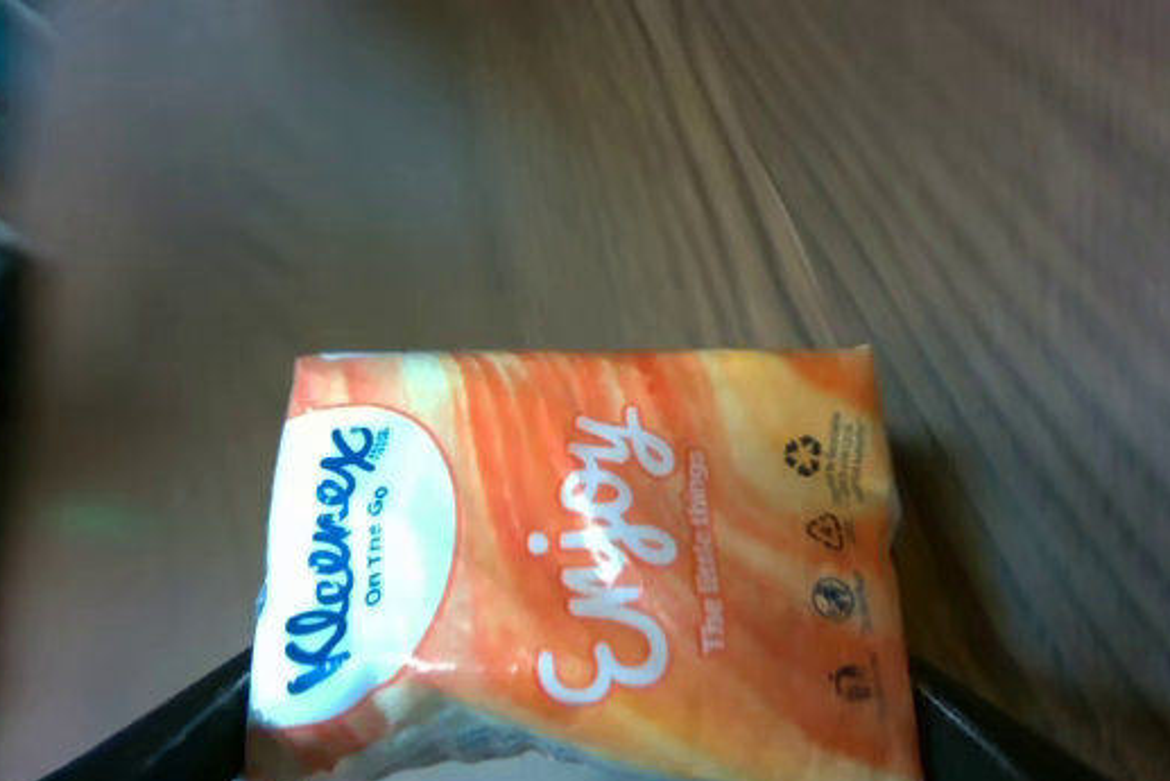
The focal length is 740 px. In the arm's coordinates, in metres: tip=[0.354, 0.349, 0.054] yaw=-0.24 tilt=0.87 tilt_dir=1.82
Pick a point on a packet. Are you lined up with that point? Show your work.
Packet: pixel (580, 578)
Going straight down, the gripper lands at: (576, 674)
Gap right in the image ≈ 0.011 m
Gap up in the image ≈ 0.011 m
Image right, in the arm's axes = (cos(yaw), sin(yaw)) = (cos(-0.24), sin(-0.24)) = (0.971, -0.238)
Image up, in the arm's axes = (-sin(yaw), cos(yaw)) = (0.238, 0.971)
Move = gap right · image right + gap up · image up = 0.011 · (0.971, -0.238) + 0.011 · (0.238, 0.971) = (0.013, 0.008) m
Target = tip + move = (0.354, 0.349) + (0.013, 0.008) = (0.367, 0.357) m
Length of the move = √(0.013² + 0.008²) = 0.015 m
Lined up (within 0.02 m)? 0.015 < 0.02, so yes
